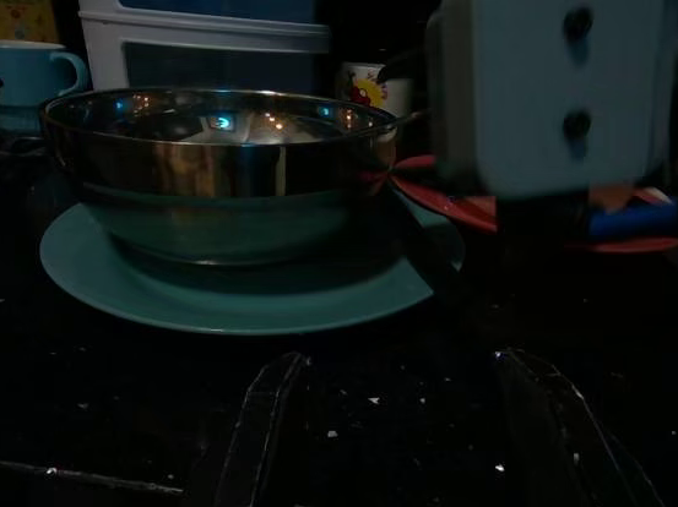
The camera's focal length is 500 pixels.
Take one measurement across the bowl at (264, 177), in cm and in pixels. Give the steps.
Actual size ≈ 13.9 cm
Edge pixels: (63, 172), (382, 181)
Size in the image = √((382 - 63)² + (181 - 172)²) = 319 px
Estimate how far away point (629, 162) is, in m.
0.10
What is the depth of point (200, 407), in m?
0.17
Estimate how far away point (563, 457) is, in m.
0.07
